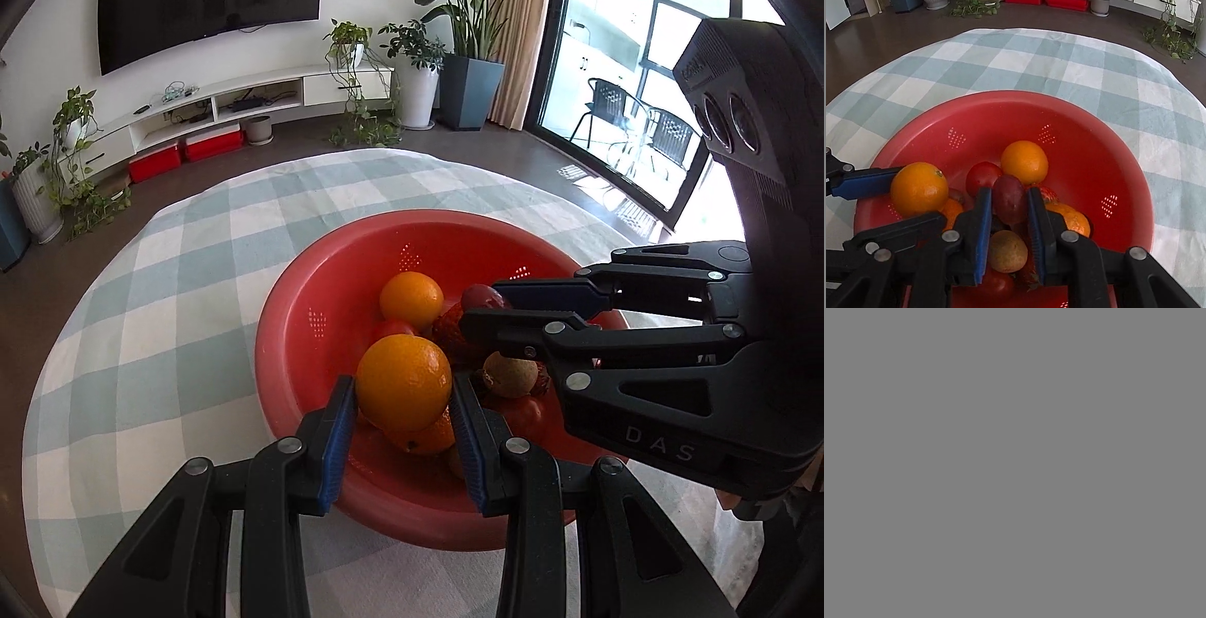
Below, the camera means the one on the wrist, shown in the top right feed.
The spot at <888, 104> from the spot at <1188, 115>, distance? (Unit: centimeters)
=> 41.2 cm
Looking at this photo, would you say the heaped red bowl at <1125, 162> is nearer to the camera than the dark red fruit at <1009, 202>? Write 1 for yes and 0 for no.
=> 0
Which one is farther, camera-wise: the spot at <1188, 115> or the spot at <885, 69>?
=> the spot at <885, 69>
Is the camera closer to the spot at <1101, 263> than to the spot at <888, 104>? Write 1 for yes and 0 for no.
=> 1
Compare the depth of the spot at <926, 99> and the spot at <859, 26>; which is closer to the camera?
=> the spot at <926, 99>
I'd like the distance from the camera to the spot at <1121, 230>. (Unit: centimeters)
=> 13.2 cm
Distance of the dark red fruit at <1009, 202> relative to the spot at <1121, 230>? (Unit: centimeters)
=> 7.8 cm
